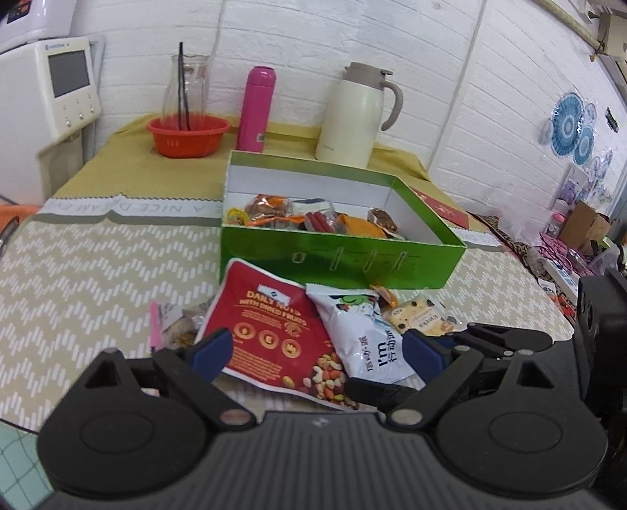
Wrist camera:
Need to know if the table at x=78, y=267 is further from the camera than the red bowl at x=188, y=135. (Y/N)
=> N.
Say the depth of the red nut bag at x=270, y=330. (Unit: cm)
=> 20.4 centimetres.
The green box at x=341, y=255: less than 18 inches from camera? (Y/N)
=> Y.
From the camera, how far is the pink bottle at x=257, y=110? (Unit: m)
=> 0.553 metres.
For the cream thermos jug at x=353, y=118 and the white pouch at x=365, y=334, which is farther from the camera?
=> The cream thermos jug.
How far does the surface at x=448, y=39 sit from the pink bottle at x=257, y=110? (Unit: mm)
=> 576 millimetres.
